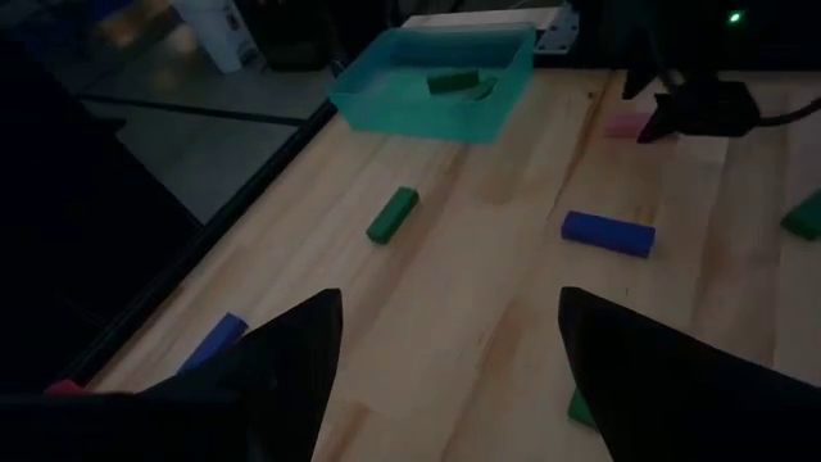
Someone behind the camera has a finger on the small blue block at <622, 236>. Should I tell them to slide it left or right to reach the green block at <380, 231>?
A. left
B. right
A
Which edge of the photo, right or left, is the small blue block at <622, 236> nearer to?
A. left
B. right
B
